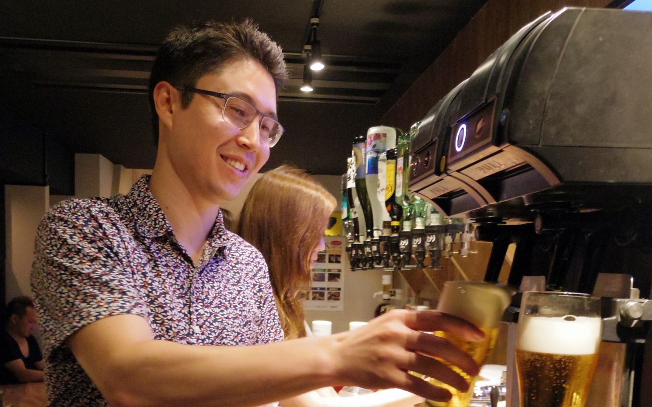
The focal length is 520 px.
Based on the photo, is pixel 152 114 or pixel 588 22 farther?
pixel 152 114

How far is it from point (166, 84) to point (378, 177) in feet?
4.61

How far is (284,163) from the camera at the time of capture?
2680 millimetres

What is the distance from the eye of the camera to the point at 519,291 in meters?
0.90

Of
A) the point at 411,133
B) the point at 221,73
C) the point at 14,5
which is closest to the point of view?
the point at 221,73

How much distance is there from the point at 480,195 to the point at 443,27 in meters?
2.48

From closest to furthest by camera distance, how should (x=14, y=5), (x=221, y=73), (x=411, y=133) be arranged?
(x=221, y=73)
(x=411, y=133)
(x=14, y=5)

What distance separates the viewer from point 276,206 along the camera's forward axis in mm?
2404

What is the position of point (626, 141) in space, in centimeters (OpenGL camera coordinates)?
(43, 9, -75)

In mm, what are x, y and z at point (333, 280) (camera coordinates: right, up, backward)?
(104, -1081, -7340)

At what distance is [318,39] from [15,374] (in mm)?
4813

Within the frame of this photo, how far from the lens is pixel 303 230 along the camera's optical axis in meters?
2.41

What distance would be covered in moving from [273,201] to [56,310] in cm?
154

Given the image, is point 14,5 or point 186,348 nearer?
point 186,348

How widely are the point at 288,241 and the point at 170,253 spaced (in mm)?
1220

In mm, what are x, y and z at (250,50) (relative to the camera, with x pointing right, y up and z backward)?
(-181, 367, -1245)

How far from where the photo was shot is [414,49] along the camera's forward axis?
355 cm

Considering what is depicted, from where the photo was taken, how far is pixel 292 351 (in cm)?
70

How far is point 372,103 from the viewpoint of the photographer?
4.91 meters

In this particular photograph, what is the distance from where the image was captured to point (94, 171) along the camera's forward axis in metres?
7.28

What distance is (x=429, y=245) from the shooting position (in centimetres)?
204

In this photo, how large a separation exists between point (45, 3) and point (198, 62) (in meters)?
2.44

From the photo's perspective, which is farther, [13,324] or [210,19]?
[13,324]
